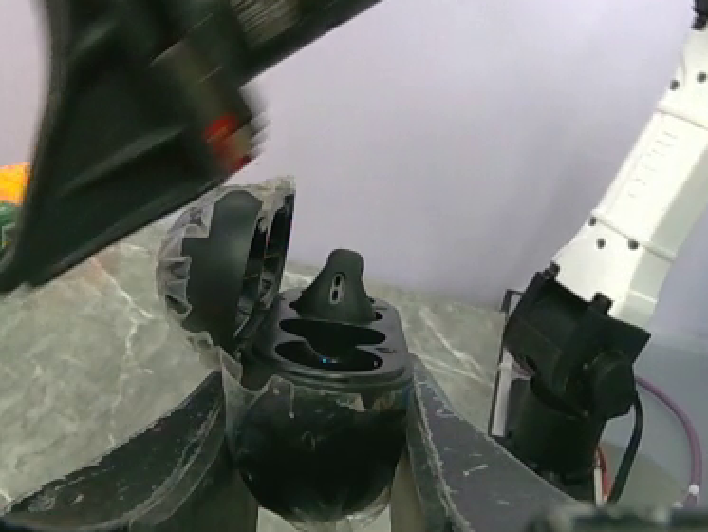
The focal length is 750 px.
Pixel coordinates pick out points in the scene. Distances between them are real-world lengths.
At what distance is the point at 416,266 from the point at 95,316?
35.6 cm

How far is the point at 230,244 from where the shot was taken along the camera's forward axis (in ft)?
0.307

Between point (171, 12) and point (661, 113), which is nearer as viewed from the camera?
point (171, 12)

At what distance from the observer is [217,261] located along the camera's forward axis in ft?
0.305

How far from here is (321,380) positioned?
10.5 centimetres

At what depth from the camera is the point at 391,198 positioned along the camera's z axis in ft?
2.708

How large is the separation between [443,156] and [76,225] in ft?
1.880

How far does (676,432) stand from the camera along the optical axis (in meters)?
0.637

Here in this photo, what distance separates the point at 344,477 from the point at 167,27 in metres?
0.203

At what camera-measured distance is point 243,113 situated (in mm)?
264

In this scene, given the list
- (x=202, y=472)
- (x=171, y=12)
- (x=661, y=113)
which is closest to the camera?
(x=202, y=472)

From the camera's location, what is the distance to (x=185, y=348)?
25.51 inches

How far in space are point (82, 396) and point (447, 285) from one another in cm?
43.0

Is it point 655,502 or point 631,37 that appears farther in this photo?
point 631,37

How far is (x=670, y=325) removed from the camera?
31.84 inches

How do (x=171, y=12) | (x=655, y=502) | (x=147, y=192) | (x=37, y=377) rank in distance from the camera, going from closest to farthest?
(x=171, y=12) → (x=147, y=192) → (x=655, y=502) → (x=37, y=377)

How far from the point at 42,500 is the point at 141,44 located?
201 millimetres

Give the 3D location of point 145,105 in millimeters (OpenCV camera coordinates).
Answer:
(-73, -56, 260)

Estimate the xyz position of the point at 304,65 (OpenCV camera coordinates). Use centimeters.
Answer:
(-5.2, -21.2, 79.1)

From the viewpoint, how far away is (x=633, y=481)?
1.857ft

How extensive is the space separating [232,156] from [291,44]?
2.01 inches

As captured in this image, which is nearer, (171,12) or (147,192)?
(171,12)

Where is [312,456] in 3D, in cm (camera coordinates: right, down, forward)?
(-0.5, 2.3, 9.1)
